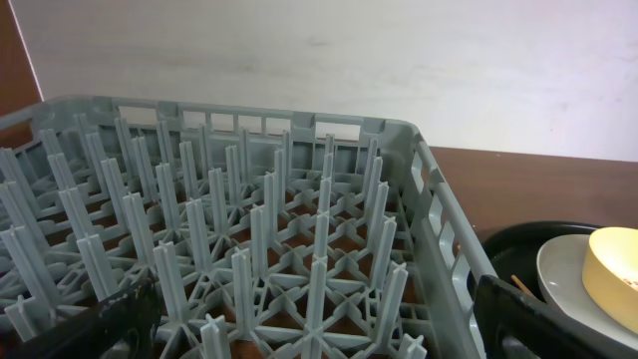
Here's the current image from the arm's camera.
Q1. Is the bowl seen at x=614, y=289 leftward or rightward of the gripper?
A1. Hmm, right.

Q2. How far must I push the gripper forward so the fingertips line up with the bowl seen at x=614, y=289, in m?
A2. Still 0.139 meters.

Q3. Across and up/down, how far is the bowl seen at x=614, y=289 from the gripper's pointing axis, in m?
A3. It's 0.257 meters right and 0.136 meters down.

